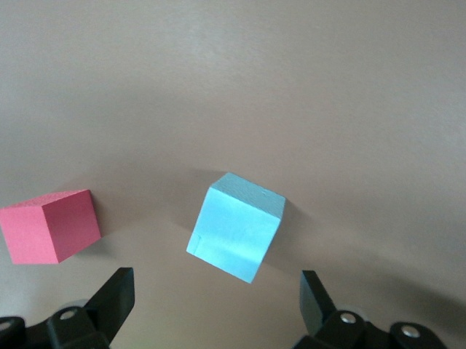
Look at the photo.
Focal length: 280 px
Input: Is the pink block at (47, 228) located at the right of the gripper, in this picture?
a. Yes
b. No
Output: b
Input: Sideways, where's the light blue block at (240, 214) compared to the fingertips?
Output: 1.4 cm to the right
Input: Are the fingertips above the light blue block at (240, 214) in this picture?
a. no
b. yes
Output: a
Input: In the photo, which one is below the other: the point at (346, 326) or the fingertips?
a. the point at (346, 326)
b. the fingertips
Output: a
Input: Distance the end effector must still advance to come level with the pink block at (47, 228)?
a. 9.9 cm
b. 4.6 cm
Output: a
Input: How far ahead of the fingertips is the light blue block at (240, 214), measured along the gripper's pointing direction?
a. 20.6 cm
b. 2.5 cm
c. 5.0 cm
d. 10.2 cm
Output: c
